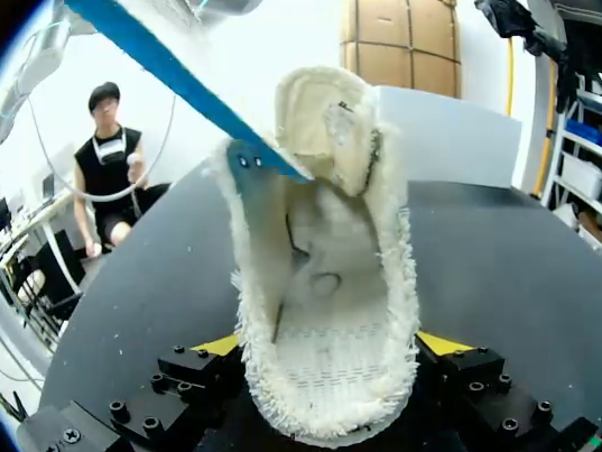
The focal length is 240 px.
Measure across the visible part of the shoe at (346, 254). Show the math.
Physical size ≈ 7.0 cm
Opposite edges: (238, 268), (410, 246)
Size in pixels = √((410 − 238)² + (268 − 246)²) = 173 px
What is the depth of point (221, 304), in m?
0.146
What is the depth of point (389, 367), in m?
0.070
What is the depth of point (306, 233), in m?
0.164
